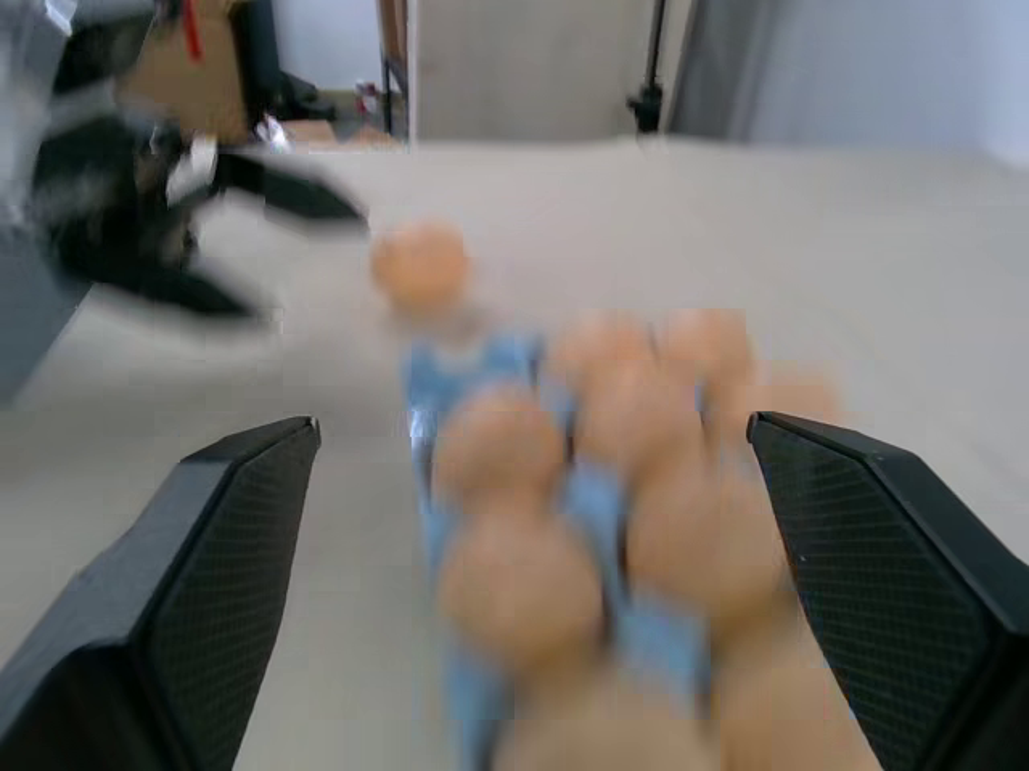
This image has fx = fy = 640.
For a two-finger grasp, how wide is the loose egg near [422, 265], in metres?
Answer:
roughly 0.050 m
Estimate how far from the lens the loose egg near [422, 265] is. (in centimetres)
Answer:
31.7 cm from the camera.
